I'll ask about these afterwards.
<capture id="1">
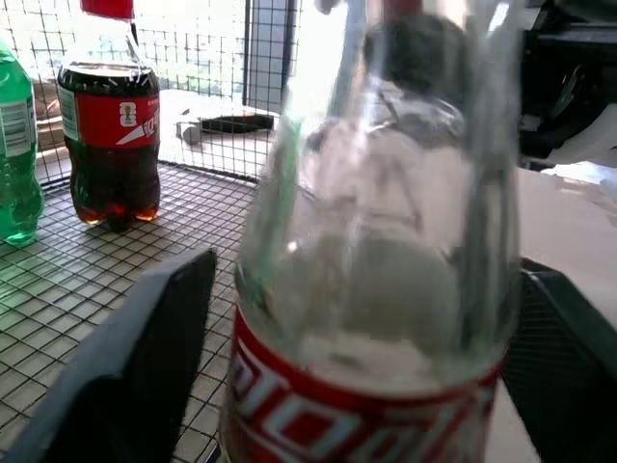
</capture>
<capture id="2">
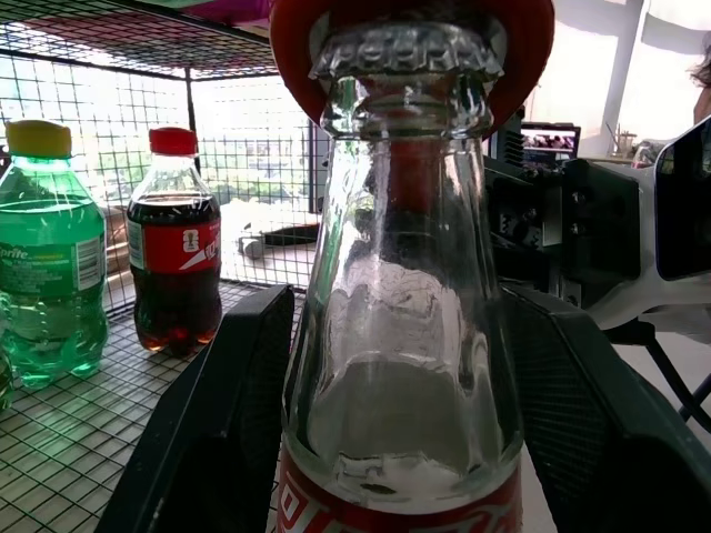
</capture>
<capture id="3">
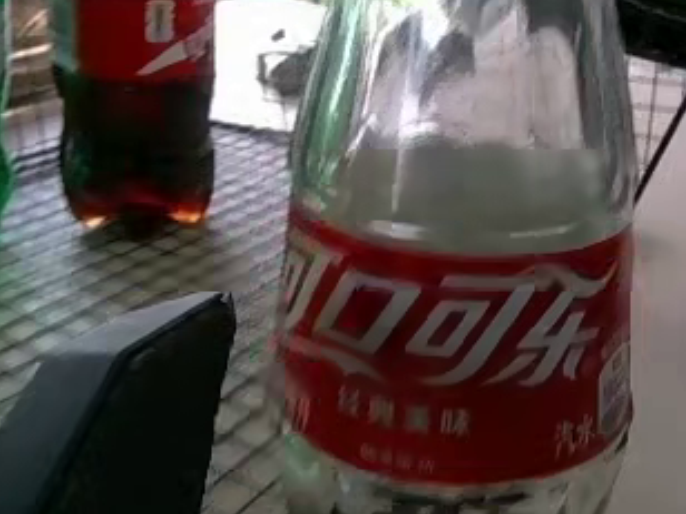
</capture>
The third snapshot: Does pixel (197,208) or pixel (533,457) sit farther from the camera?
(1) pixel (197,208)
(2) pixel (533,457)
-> (1) pixel (197,208)
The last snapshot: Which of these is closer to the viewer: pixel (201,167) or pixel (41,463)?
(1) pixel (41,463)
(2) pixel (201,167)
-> (1) pixel (41,463)
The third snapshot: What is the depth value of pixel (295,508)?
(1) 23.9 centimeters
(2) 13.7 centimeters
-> (2) 13.7 centimeters
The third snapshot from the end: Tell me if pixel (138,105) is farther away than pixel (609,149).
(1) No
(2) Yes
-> (2) Yes
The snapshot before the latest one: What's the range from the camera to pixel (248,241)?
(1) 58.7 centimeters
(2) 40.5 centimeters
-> (1) 58.7 centimeters
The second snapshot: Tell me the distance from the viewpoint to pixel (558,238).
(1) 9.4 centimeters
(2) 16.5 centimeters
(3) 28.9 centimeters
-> (2) 16.5 centimeters
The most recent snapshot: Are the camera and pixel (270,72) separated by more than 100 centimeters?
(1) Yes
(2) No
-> (2) No
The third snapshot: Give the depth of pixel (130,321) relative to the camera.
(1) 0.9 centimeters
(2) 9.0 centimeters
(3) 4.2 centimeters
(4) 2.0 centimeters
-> (2) 9.0 centimeters
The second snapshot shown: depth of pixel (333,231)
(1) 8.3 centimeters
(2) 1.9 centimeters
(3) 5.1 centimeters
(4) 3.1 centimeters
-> (1) 8.3 centimeters
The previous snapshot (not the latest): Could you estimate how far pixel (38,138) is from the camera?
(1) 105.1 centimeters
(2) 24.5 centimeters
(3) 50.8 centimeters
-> (2) 24.5 centimeters
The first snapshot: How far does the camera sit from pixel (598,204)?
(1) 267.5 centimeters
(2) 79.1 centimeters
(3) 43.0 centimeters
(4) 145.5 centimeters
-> (3) 43.0 centimeters
